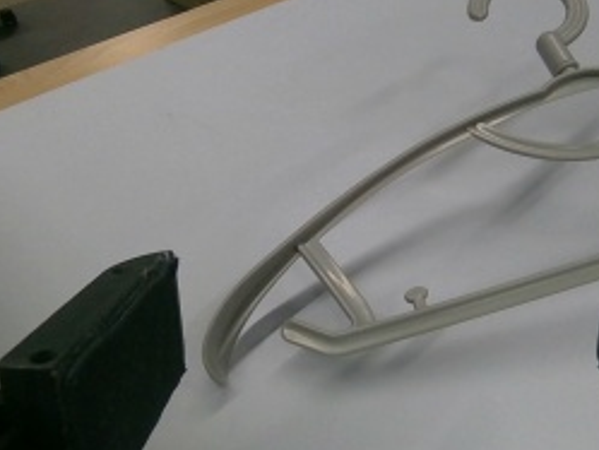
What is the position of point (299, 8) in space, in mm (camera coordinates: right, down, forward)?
(1, -207, 509)

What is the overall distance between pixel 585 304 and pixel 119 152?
0.30 meters

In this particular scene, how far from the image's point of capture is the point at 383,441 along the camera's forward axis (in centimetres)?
20.5

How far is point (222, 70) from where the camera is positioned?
0.43 meters

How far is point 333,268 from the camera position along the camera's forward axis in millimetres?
260

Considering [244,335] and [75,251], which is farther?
[75,251]

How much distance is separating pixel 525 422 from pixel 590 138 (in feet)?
0.71

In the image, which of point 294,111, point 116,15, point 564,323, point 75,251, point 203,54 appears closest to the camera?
point 564,323

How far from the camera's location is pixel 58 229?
0.31 m

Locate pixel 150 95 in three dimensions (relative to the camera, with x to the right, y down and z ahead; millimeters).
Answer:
(-112, -98, 410)

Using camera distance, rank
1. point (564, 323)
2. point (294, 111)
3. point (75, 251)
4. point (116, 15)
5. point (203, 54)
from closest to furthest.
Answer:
point (564, 323)
point (75, 251)
point (294, 111)
point (203, 54)
point (116, 15)

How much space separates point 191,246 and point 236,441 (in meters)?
0.12

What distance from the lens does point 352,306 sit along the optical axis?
9.80 inches

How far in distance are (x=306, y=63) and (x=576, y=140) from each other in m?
0.21

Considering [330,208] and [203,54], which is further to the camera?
[203,54]

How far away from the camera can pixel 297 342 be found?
24.0 cm

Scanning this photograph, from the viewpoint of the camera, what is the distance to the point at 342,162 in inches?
13.22

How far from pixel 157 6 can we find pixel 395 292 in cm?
203.7

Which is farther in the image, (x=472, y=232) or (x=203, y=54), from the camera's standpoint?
(x=203, y=54)

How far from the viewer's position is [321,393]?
223mm

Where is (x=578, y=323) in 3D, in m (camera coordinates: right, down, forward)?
(0.132, 0.047, 0.236)

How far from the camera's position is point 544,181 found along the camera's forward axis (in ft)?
1.02

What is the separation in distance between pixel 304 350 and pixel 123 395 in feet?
0.55
